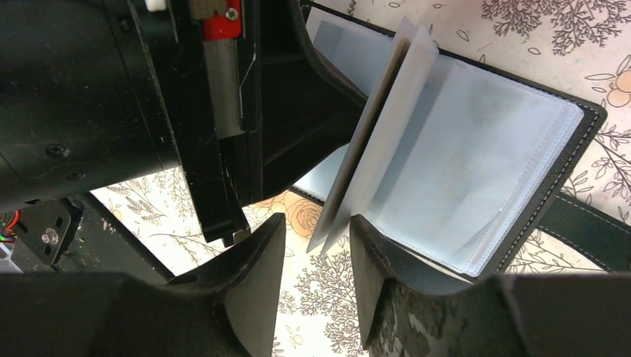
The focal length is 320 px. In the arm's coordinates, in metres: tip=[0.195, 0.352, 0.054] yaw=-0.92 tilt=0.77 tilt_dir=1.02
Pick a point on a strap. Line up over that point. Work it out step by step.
Strap: at (590, 230)
Spot straight below the gripper: (344, 199)
Error right in the image ≈ 0.124 m
Error up in the image ≈ -0.008 m
Image right, in the arm's axes = (cos(yaw), sin(yaw)) = (cos(-0.92), sin(-0.92)) = (0.606, -0.796)
Image up, in the arm's axes = (-sin(yaw), cos(yaw)) = (0.796, 0.606)
Move = error right * image right + error up * image up = 0.124 * (0.606, -0.796) + (-0.008) * (0.796, 0.606) = (0.069, -0.104) m
Target = tip + move = (0.195, 0.352) + (0.069, -0.104) = (0.264, 0.248) m
Distance to move = sqrt(0.069^2 + (-0.104)^2) = 0.125 m
Lined up already (within 0.02 m)? 0.125 >= 0.02, so no
